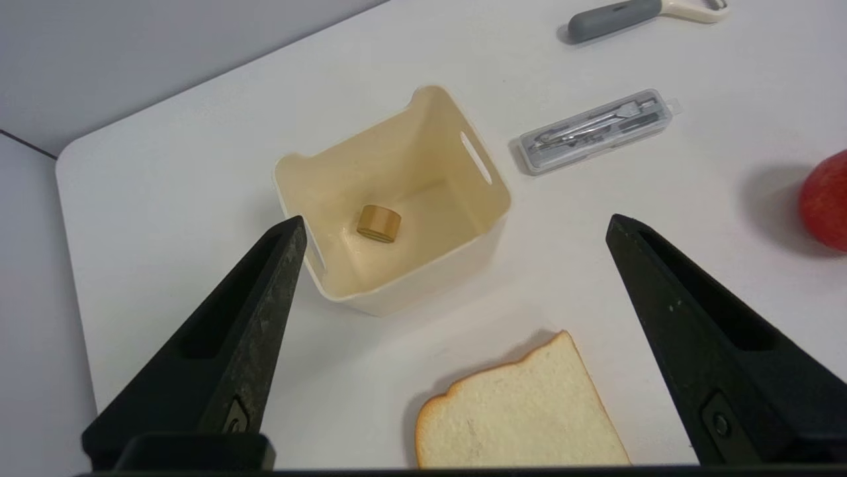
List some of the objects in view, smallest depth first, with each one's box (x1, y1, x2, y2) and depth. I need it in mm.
- bread slice: [415, 331, 629, 468], 292 mm
- red apple: [799, 150, 847, 252], 294 mm
- beige plastic bin: [275, 86, 511, 316], 340 mm
- brown tape roll: [357, 205, 401, 243], 342 mm
- clear plastic compass case: [518, 89, 672, 175], 356 mm

